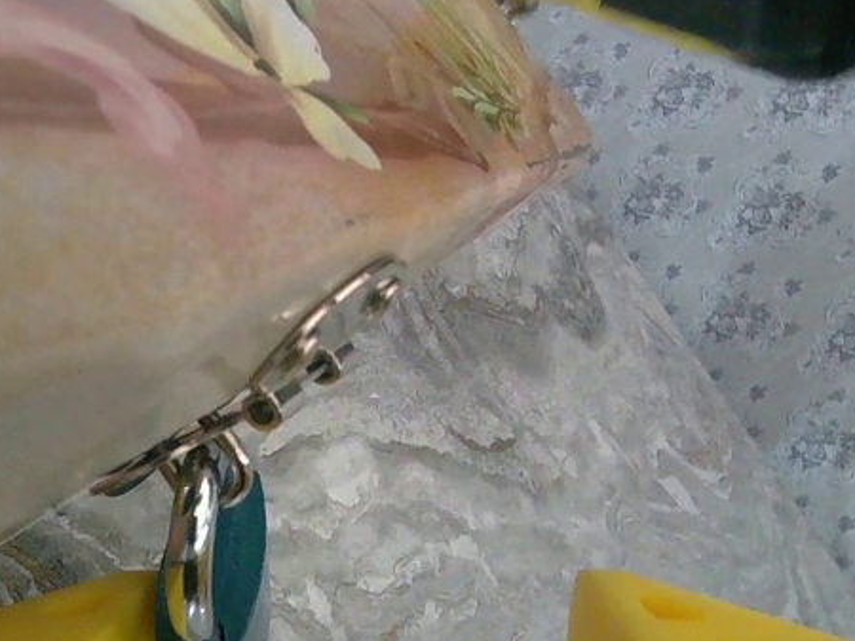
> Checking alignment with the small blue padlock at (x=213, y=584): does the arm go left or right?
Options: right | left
left
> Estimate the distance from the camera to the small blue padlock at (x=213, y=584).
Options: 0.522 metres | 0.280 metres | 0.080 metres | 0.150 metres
0.080 metres
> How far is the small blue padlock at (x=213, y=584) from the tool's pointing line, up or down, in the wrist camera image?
up: 0.012 metres
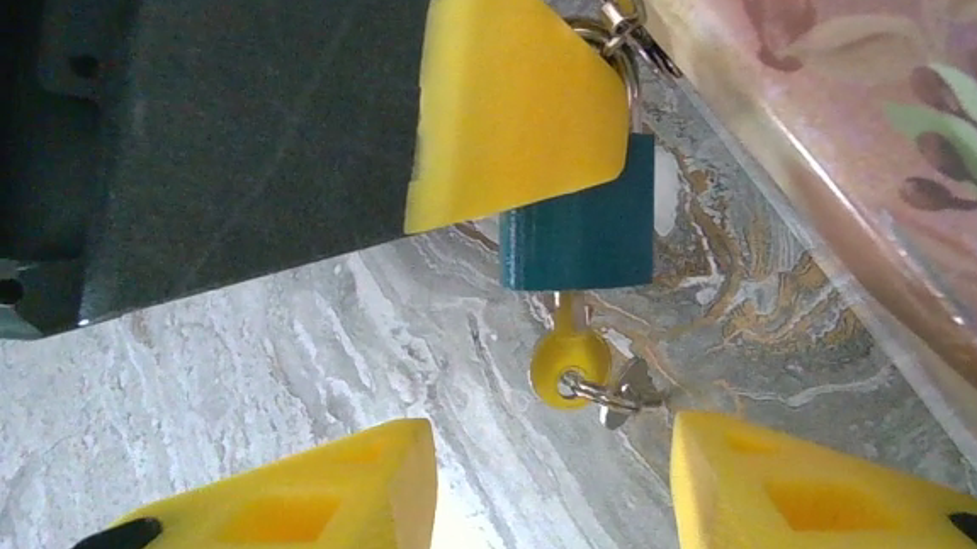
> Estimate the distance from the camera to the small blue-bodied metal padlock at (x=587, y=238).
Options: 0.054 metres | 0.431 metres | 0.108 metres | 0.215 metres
0.108 metres
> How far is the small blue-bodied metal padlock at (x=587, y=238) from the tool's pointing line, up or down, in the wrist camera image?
up: 0.020 metres
